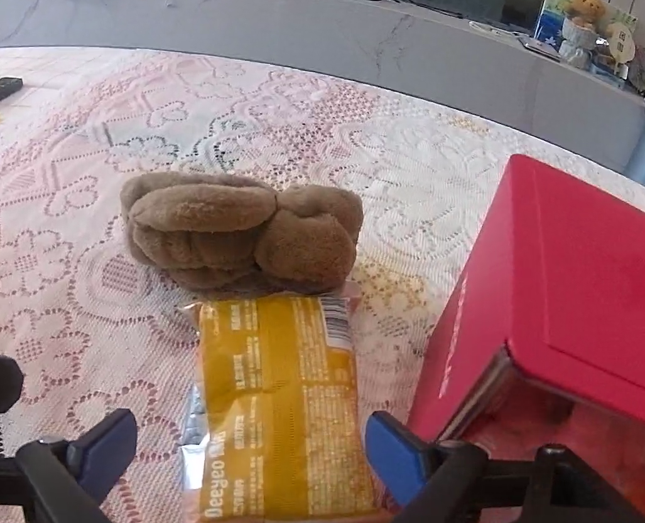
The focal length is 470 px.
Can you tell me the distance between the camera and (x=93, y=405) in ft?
0.62

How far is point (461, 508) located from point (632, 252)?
124 mm

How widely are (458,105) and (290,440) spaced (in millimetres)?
1628

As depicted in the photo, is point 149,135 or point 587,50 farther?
point 587,50

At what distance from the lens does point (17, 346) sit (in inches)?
8.01

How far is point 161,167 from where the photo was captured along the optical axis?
13.43 inches

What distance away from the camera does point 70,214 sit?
0.938 ft

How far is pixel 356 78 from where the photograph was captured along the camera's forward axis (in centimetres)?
161.1

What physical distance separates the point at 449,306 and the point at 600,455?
0.379ft

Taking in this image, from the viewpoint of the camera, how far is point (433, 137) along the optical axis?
0.44m

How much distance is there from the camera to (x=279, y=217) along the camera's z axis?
20.8 centimetres

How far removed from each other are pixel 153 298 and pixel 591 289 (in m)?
0.21

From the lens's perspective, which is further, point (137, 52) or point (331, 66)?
point (331, 66)

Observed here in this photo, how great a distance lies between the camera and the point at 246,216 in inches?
7.80

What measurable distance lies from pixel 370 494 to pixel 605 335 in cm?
10.1

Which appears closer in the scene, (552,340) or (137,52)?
(552,340)

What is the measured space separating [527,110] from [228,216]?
1624 mm

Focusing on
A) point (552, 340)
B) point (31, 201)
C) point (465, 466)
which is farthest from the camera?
point (31, 201)

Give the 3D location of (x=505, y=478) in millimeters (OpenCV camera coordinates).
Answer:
(37, 40, 78)

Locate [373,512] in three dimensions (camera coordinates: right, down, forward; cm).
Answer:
(2.1, 9.1, 15.5)

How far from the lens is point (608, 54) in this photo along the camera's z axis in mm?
1400

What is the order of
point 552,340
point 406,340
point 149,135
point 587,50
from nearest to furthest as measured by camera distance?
point 552,340 → point 406,340 → point 149,135 → point 587,50

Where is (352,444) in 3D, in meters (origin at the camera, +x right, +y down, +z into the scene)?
(0.013, 0.068, 0.168)
